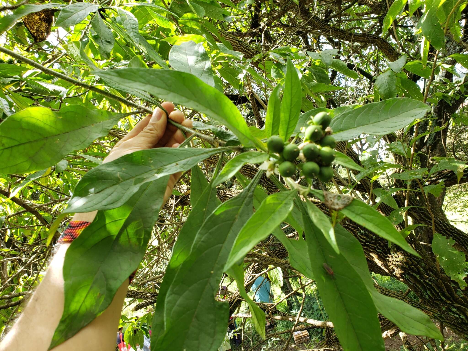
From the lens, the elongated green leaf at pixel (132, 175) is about 33 cm away.
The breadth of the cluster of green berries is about 5 cm.
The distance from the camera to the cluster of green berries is 30 cm.
